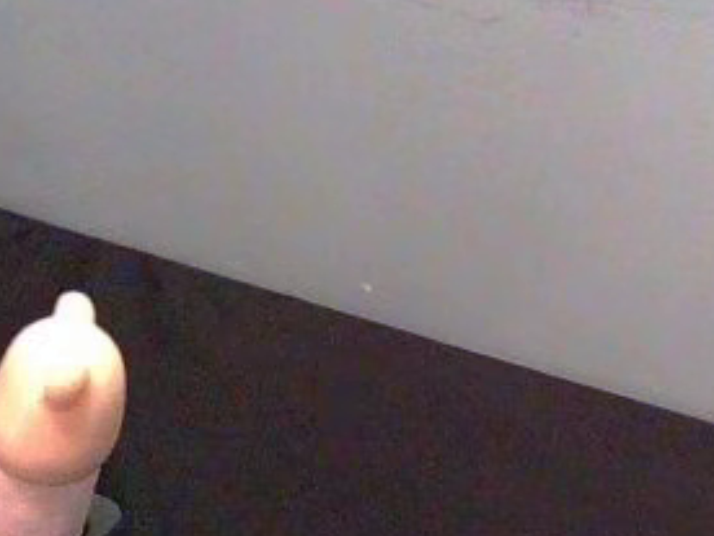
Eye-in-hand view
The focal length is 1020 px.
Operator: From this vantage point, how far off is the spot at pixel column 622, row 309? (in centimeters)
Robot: Roughly 41.4 cm.
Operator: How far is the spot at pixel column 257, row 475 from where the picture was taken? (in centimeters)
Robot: Roughly 36.5 cm.
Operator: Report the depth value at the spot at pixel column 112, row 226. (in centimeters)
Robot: Roughly 52.7 cm.
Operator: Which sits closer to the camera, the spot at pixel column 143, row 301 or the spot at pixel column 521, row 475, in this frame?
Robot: The spot at pixel column 521, row 475.
